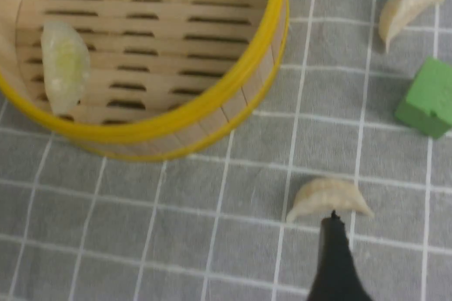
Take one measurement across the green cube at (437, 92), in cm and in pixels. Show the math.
Physical size ≈ 4.7 cm
Endpoints: (419, 130), (451, 66)
Size in the image = √((451 - 419)² + (130 - 66)²) = 72 px
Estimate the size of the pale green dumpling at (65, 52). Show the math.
Physical size ≈ 6.4 cm
Endpoints: (63, 22), (70, 109)
Size in the image = √((70 - 63)² + (109 - 22)²) = 87 px
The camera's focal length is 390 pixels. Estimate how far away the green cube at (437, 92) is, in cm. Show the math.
Distance from the camera = focal length × physical size / size in the image = 390 × 4.7 / 72 = 25.5 cm
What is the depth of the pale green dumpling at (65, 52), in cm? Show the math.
Distance from the camera = focal length × physical size / size in the image = 390 × 6.4 / 87 = 28.7 cm
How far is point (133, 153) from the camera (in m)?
0.29
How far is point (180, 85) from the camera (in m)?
0.29
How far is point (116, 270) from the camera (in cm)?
28.9
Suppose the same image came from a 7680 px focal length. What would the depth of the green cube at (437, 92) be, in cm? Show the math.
Distance from the camera = focal length × physical size / size in the image = 7680 × 4.7 / 72 = 501.3 cm
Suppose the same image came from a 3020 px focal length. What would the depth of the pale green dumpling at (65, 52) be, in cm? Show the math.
Distance from the camera = focal length × physical size / size in the image = 3020 × 6.4 / 87 = 222.2 cm
